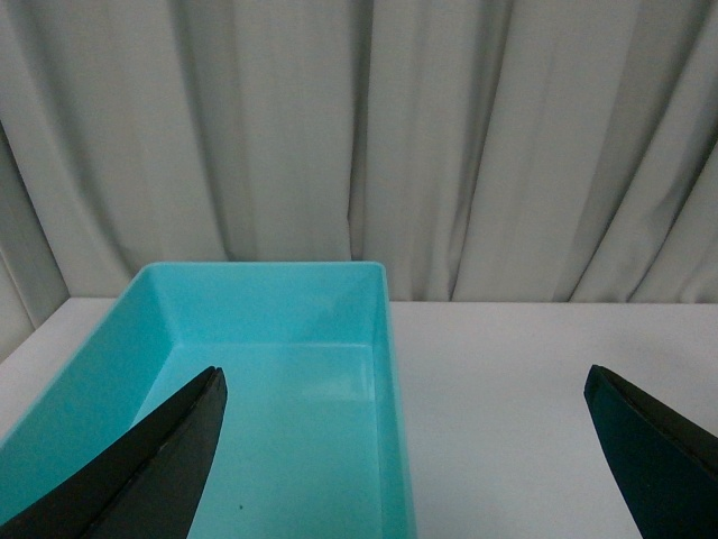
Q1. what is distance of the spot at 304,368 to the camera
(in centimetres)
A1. 46.1 centimetres

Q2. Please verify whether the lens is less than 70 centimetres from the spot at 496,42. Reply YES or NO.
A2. YES

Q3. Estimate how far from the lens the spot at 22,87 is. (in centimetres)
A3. 41.7 centimetres

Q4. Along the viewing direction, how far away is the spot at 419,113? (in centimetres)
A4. 42.9 centimetres

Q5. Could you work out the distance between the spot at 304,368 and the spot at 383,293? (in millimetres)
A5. 121 millimetres

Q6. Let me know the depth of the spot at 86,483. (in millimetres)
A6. 65 millimetres

